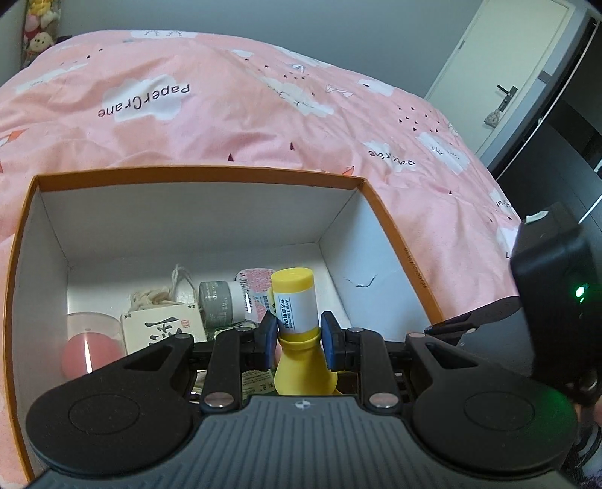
Is the gap between the camera and the point at (91, 203) smaller than 0.4m? Answer yes or no. Answer: yes
which of the point at (85, 239) and the point at (417, 195) does the camera see from farther away Answer: the point at (417, 195)
Can you see whether the point at (145, 330) or the point at (340, 343) is farther from the camera? Answer: the point at (145, 330)
Please report the distance between the lens and the point at (96, 337). In meters, please. Roughly is fine. Answer: 0.15m
